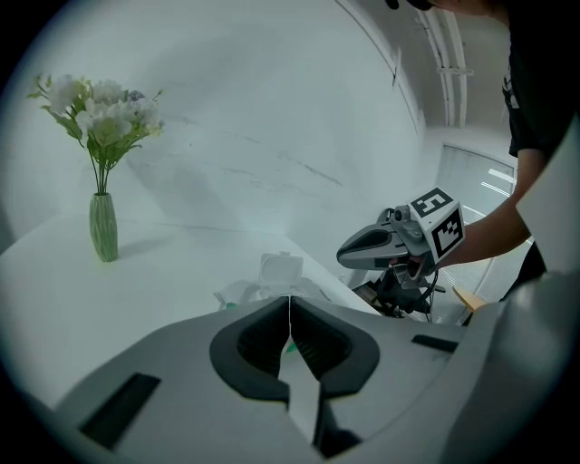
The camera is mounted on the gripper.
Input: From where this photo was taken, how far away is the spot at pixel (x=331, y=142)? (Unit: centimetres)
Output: The depth is 59.5 centimetres.
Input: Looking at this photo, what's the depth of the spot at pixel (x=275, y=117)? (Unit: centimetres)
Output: Looks like 42.0 centimetres.
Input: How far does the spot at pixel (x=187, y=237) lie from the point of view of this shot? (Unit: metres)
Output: The spot at pixel (x=187, y=237) sits about 0.352 metres away.
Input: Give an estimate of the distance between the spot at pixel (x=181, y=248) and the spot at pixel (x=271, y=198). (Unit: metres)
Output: About 0.370 metres apart.
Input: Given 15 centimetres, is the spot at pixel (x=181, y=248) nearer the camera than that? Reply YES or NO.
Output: NO
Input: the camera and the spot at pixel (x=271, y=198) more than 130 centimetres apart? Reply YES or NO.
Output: NO
